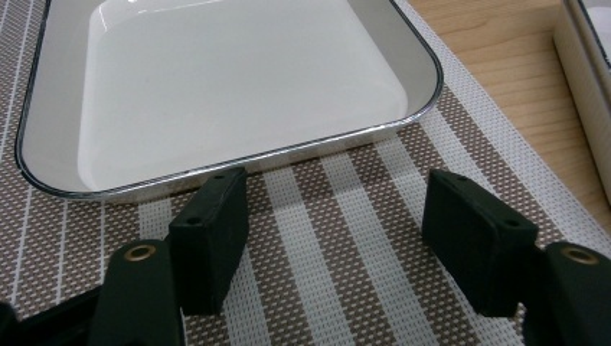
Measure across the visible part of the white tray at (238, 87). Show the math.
Real size ≈ 14.5 cm
Edges: (25, 100), (435, 100)
Size in pixels = 435 − 25 = 410 px
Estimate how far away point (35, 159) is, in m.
0.10
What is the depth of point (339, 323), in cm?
9.2
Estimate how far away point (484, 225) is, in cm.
6.4
